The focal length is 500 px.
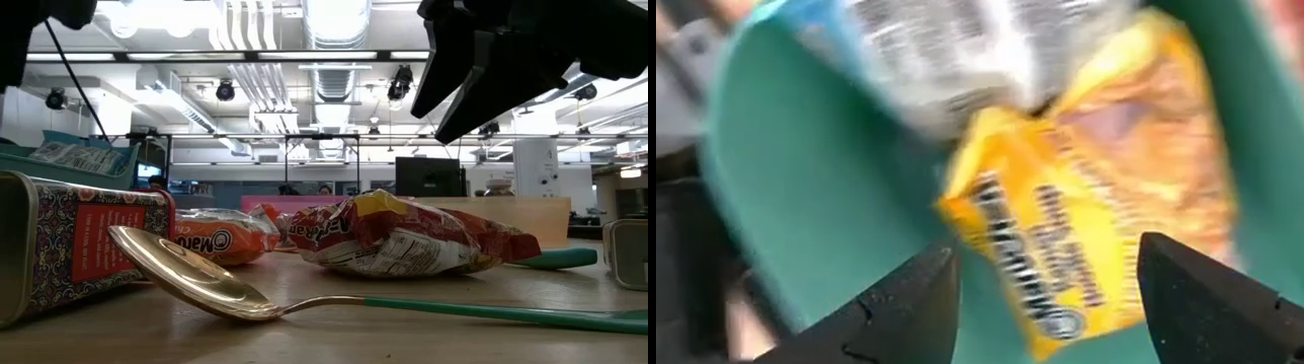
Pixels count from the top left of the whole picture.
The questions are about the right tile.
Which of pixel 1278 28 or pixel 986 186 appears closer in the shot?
pixel 986 186

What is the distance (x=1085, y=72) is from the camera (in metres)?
0.19

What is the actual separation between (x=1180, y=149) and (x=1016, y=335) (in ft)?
0.44

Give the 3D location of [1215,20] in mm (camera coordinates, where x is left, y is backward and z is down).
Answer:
(-94, -192, -64)

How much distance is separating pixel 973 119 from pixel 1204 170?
102 millimetres

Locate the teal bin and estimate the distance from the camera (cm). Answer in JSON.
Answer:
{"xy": [817, 177], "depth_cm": 19.8}

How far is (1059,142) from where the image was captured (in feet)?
0.67

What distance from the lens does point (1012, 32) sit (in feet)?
0.51

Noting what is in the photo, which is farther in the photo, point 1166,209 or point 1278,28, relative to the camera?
point 1278,28

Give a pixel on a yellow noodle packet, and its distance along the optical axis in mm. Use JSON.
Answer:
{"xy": [1108, 195], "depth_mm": 212}

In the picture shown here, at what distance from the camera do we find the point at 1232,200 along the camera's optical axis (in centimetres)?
25.4

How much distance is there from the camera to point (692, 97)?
0.825ft

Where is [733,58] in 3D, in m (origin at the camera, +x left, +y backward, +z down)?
(0.072, -0.148, -0.036)

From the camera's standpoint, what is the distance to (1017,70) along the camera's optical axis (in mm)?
165

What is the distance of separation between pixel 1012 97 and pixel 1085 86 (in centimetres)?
3.3

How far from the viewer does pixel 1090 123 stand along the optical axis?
0.20 meters

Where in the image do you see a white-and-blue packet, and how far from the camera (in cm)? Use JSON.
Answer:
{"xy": [985, 8], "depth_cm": 15.0}

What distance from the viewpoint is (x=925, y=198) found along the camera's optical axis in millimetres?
259

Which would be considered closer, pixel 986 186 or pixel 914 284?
pixel 914 284

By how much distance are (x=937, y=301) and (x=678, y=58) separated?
0.761 feet
